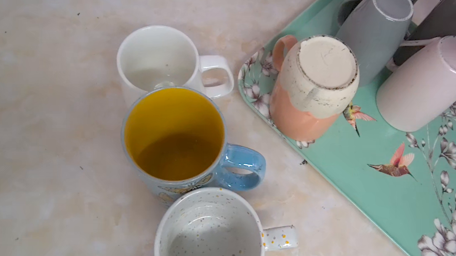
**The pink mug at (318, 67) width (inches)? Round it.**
3in

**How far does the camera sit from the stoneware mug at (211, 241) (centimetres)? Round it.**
31cm

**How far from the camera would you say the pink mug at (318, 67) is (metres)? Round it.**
0.30m

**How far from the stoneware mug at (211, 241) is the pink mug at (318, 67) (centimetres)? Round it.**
21cm

